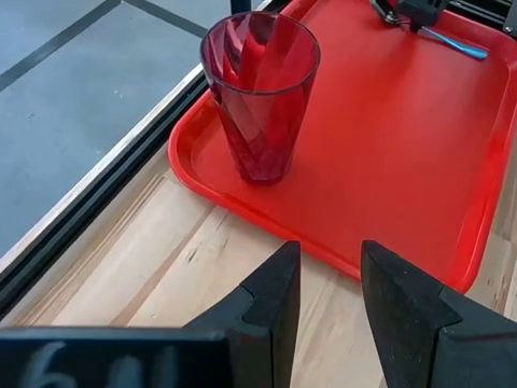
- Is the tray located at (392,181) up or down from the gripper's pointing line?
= down
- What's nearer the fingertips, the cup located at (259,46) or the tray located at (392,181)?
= cup
